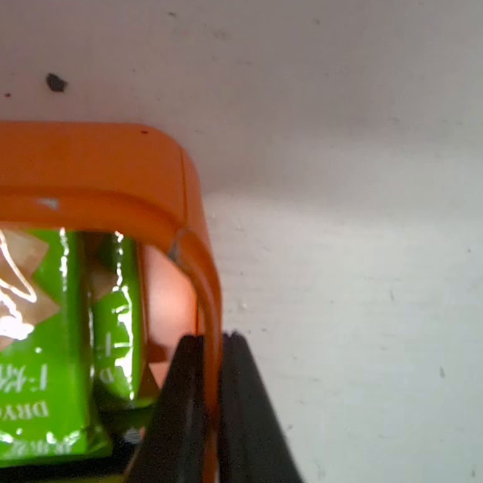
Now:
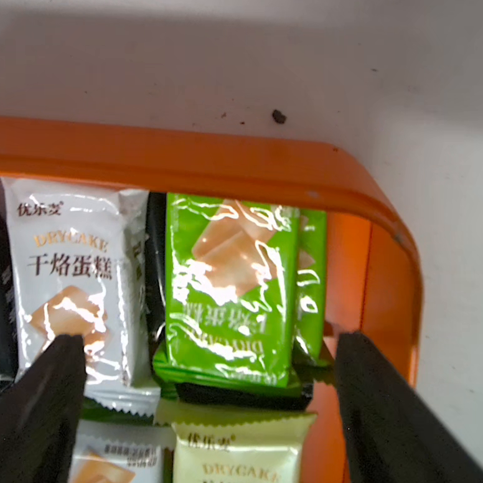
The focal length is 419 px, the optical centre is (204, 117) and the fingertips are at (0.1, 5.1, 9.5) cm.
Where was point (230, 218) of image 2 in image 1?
out of view
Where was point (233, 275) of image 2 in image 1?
out of view
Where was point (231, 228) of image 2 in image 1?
out of view
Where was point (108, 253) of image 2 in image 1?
out of view
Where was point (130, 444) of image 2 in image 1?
out of view
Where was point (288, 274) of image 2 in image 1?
[71, 308]
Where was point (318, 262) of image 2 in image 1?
[126, 279]
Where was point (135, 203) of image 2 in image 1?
out of view
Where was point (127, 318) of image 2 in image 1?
out of view
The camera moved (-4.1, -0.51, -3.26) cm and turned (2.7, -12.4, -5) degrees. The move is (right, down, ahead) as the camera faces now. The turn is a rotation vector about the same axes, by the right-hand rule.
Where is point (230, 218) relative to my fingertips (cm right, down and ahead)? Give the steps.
In image 1: out of view, so can't triangulate
Depth ≈ 13.3 cm
Right of the camera ≈ 0.8 cm
Down from the camera ≈ 3.0 cm
Offset = (right, down, depth) - fingertips = (0.8, 3.0, 13.3) - (0.1, 5.1, 9.5) = (0.7, -2.1, 3.8) cm
Would closing now pinch that exact spot? no
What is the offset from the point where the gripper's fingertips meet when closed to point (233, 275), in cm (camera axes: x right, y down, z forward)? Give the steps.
In image 1: out of view, so can't triangulate
Depth ≈ 13.6 cm
Right of the camera ≈ 1.0 cm
Down from the camera ≈ 4.8 cm
Offset = (right, down, depth) - fingertips = (1.0, 4.8, 13.6) - (0.1, 5.1, 9.5) = (0.9, -0.3, 4.1) cm
Would closing now pinch that exact spot? no
